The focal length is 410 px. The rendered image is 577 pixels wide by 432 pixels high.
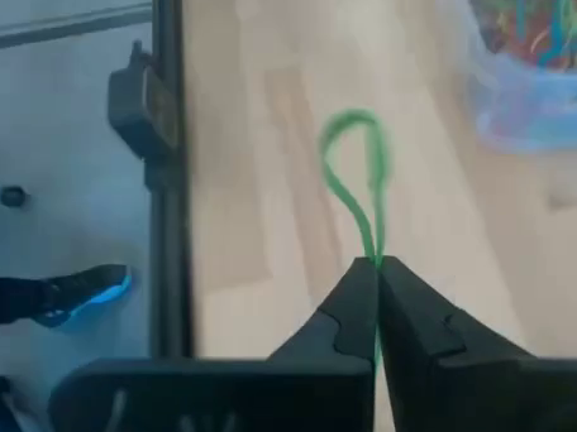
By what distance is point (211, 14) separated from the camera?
15.14 inches

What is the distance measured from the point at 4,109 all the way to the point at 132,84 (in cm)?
147.3

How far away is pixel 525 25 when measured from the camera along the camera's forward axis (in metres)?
0.284

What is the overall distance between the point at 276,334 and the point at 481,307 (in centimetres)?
12.1

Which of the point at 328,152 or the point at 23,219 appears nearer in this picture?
the point at 328,152

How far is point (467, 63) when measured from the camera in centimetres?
30.3

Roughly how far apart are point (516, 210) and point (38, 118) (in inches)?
60.54

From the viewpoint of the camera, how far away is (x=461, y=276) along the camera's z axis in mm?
239

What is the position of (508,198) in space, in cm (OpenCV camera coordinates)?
(14.5, -1.1, 25.7)

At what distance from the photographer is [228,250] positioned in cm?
27.1

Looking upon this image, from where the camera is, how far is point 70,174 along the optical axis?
1.286m

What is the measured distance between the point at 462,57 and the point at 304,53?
130mm

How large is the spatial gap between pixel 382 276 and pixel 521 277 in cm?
18.4

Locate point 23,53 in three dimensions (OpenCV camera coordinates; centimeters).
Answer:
(-94.9, -58.7, 158.2)

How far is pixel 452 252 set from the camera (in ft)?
0.809

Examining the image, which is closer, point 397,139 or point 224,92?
point 397,139

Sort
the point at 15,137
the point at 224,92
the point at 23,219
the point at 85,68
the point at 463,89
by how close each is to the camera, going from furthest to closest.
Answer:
1. the point at 85,68
2. the point at 15,137
3. the point at 23,219
4. the point at 224,92
5. the point at 463,89

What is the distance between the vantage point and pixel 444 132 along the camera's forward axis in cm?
28.8

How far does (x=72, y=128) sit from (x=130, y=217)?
0.423 metres

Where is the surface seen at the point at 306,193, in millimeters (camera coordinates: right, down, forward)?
(14, -15, 282)

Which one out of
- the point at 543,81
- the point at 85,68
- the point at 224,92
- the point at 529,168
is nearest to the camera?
the point at 543,81

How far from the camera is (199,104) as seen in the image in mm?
336

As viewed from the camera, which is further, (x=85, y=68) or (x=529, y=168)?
(x=85, y=68)
